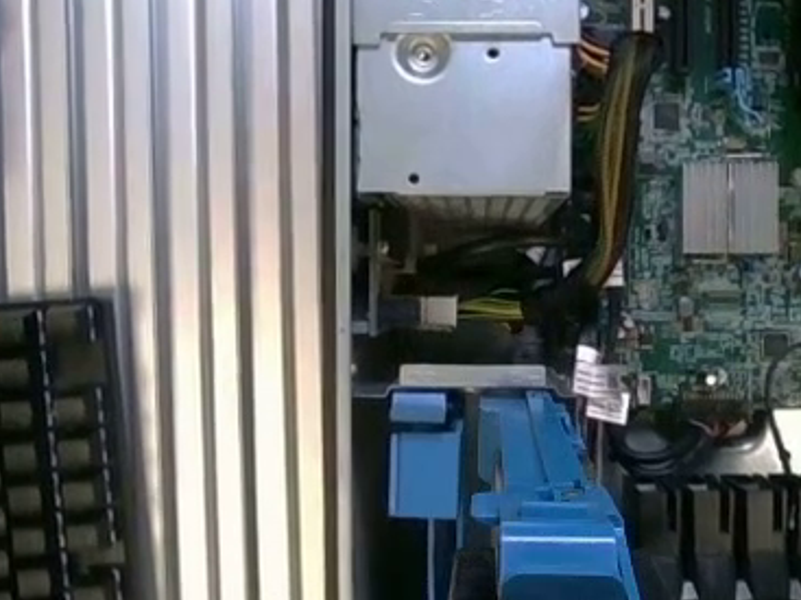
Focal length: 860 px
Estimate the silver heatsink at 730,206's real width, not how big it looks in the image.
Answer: 43 millimetres
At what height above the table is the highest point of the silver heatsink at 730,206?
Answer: 30 millimetres
